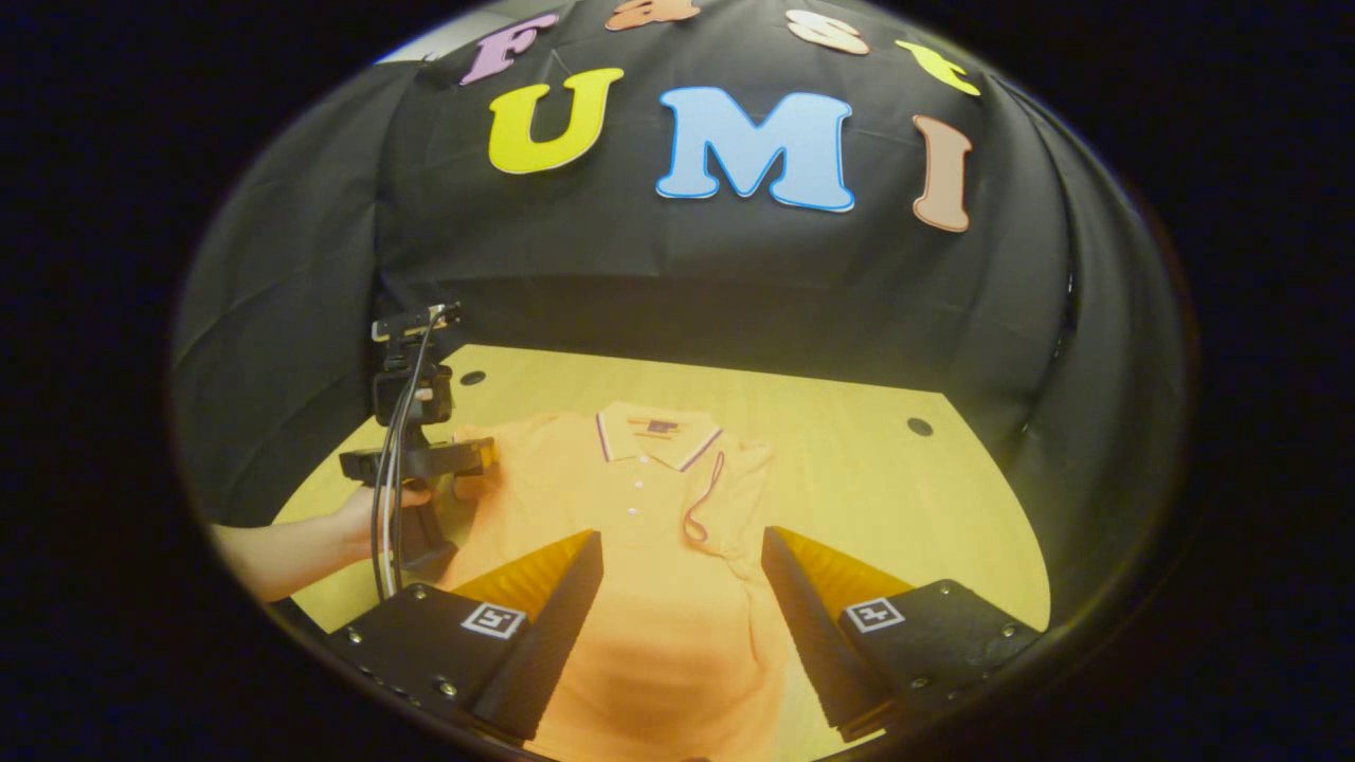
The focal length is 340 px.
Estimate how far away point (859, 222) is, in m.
0.484
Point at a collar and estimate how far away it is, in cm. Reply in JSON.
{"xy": [642, 430], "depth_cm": 46.0}
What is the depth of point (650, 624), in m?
0.229
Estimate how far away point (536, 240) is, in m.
0.579
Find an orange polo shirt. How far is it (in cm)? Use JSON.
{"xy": [647, 636], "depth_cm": 21.7}
